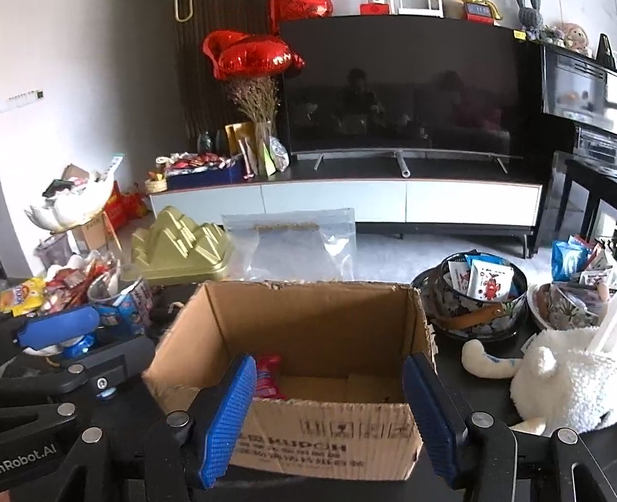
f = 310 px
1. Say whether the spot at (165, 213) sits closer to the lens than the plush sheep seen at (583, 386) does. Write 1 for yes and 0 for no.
0
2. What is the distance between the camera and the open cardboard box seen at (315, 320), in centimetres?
33.3 cm
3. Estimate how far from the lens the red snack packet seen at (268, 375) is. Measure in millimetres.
353 mm
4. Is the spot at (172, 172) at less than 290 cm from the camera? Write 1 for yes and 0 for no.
1
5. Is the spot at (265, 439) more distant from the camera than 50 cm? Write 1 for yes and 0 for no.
0
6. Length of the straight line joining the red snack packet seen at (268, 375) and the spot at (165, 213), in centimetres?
30.5 cm
